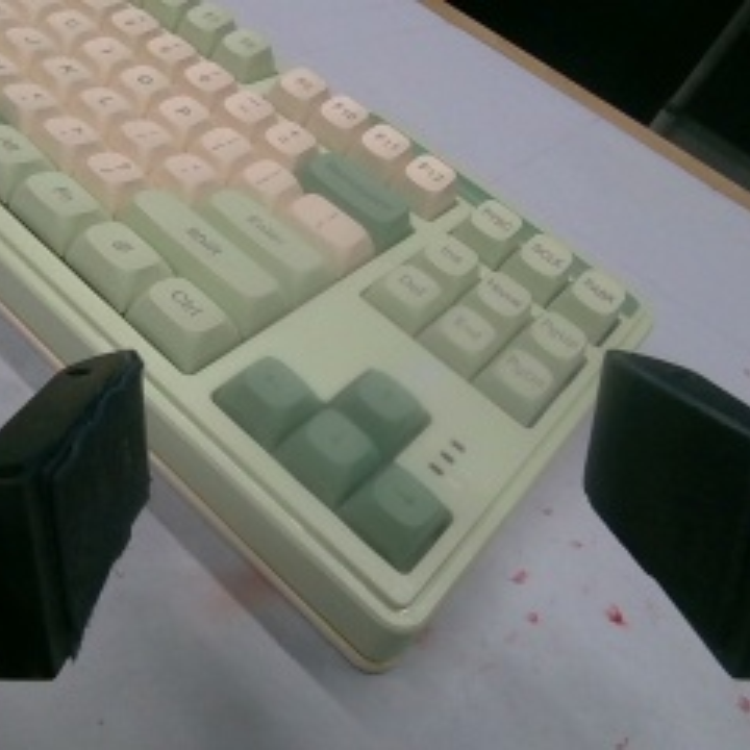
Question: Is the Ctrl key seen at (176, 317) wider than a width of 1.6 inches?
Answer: No.

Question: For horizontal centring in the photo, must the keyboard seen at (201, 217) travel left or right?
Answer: right

